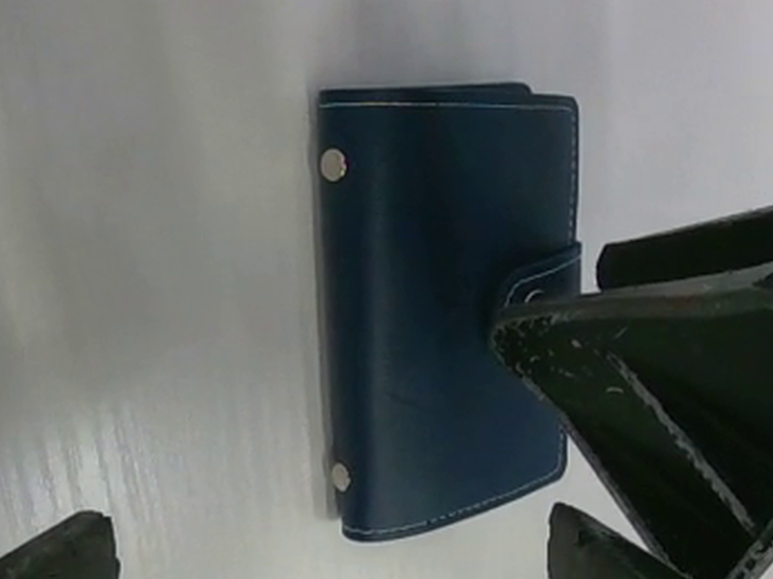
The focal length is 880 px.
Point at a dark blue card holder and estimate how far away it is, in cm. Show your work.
Location: (447, 195)
Edges: (447, 88), (447, 524)
Span in the image = 524 - 88 = 436 px
True span ≈ 10.2 cm
Distance from the camera = focal length · true span / span in the image = 880 · 10.2 / 436 = 20.6 cm
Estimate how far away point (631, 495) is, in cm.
18.2
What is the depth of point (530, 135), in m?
0.208
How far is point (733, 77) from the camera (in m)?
0.298
